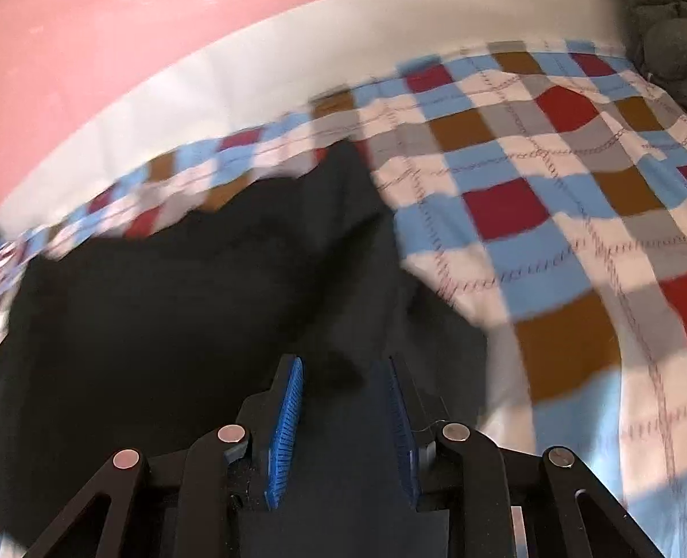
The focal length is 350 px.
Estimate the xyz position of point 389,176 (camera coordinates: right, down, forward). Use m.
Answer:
(0.051, -0.113, 0.376)

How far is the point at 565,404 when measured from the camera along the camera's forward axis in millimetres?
180

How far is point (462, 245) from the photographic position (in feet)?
0.96

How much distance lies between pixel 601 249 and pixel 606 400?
14.1 centimetres

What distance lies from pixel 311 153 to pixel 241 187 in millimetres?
101

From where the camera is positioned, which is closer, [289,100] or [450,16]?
[450,16]

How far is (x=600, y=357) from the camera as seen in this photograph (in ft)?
0.58

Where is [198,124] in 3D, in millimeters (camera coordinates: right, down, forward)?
(-252, -270, 538)

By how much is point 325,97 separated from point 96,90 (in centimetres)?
42.3

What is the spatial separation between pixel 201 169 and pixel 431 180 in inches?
13.52

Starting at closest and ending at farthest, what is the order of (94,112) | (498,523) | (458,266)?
(498,523)
(458,266)
(94,112)

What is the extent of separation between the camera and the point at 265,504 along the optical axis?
62 millimetres

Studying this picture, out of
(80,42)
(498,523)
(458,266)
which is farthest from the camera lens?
(80,42)

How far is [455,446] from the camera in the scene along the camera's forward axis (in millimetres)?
69

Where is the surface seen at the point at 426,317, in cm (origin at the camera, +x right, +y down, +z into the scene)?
(5.6, 2.6, 23.5)

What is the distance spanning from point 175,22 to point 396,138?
0.40m

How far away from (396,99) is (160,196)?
38.2cm

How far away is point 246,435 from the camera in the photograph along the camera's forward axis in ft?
0.24

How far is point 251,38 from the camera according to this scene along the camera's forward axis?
43.9 cm

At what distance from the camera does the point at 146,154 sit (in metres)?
0.56

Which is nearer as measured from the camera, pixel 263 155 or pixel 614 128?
pixel 614 128

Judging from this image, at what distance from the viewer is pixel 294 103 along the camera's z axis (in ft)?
1.73
